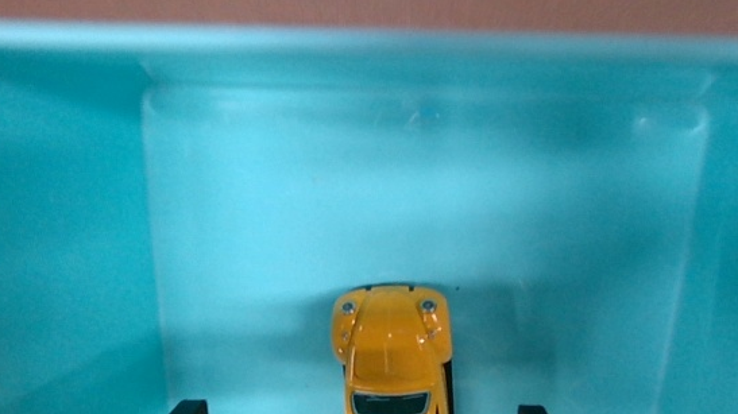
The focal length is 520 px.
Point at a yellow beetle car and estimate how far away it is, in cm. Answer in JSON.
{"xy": [395, 401], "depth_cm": 19.8}
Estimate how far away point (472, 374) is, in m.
0.23
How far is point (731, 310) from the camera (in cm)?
18.4
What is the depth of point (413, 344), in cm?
20.1
